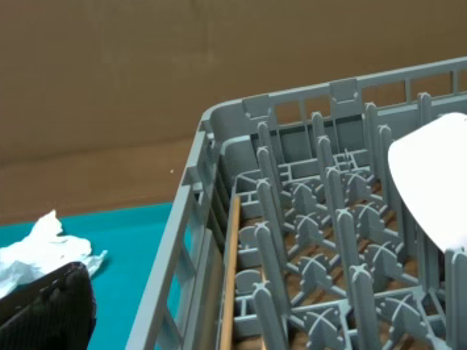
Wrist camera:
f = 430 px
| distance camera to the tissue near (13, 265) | 36.4 cm |
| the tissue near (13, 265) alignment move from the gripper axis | left: 24.4 cm / down: 18.6 cm |
